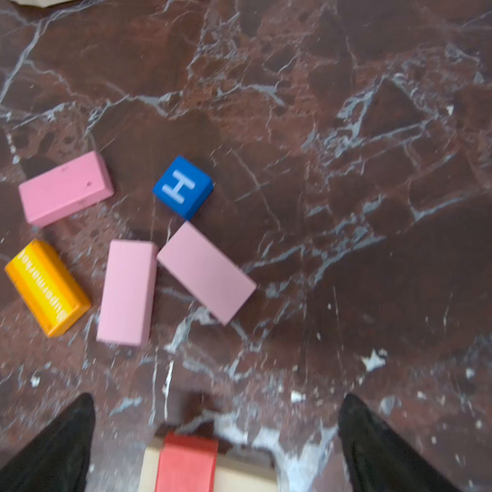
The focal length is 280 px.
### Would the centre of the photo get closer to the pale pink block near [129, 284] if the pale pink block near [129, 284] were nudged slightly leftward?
no

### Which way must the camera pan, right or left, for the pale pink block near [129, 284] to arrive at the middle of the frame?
left

